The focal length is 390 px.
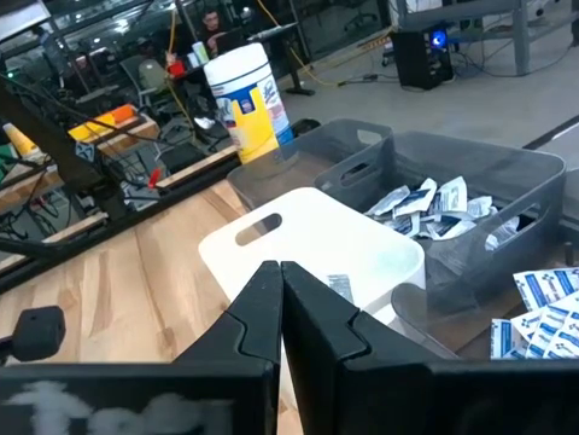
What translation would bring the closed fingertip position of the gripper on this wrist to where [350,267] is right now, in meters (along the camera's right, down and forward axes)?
(0.061, 0.033, 0.299)

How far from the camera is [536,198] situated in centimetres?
30.4

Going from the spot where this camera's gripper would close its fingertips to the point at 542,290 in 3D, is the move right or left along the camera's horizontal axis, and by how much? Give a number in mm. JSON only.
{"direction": "right", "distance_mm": 172}

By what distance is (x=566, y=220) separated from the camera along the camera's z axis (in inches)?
12.85

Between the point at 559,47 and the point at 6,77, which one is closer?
the point at 6,77

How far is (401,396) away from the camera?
0.142ft

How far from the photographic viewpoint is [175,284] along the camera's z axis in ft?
1.645

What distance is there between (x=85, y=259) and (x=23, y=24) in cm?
411.7

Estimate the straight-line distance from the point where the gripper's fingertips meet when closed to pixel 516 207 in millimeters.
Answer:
251

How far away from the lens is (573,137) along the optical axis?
212.1 centimetres

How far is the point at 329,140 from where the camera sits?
598 millimetres

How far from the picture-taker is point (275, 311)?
0.075 meters

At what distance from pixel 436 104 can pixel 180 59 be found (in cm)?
250.8

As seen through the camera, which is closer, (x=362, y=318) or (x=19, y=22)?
(x=362, y=318)

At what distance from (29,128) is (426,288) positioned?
1.879 feet

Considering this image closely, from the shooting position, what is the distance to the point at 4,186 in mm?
1639

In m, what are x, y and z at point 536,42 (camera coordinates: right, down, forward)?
(2.080, -1.480, 3.521)

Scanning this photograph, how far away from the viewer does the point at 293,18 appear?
429.4 centimetres

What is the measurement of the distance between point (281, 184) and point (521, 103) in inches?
103.55

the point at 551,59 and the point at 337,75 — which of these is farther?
the point at 337,75

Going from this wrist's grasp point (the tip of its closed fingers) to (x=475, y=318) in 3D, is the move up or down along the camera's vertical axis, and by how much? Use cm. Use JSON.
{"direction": "down", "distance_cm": 5.9}

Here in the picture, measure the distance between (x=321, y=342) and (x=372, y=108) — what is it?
12.009 feet

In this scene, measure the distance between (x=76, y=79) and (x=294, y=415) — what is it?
436.3 centimetres

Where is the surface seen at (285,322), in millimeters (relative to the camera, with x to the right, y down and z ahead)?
(-1, 24, 91)

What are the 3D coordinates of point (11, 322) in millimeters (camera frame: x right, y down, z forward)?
(-423, 159, 557)

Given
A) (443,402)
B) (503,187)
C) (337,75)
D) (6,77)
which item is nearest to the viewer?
(443,402)

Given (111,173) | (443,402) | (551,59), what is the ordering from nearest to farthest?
(443,402), (111,173), (551,59)
